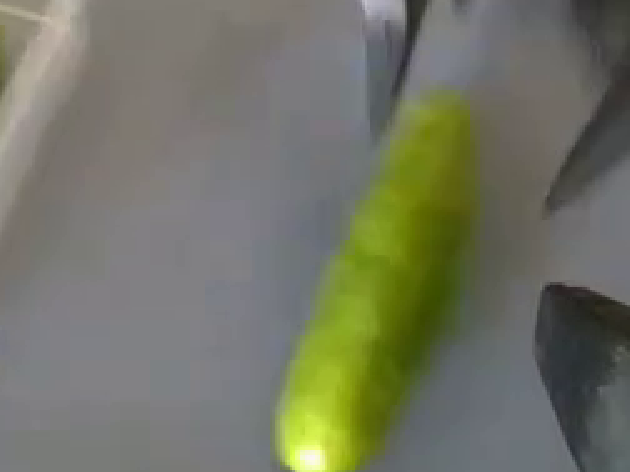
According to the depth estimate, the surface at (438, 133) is 32.5 centimetres from the camera.
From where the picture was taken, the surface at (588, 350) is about 10.1 centimetres away.
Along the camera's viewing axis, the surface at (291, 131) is 35.6 centimetres out.
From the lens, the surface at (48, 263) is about 31.3 centimetres away.
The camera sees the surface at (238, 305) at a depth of 32.0 centimetres.
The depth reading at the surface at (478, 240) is 35.0 centimetres.
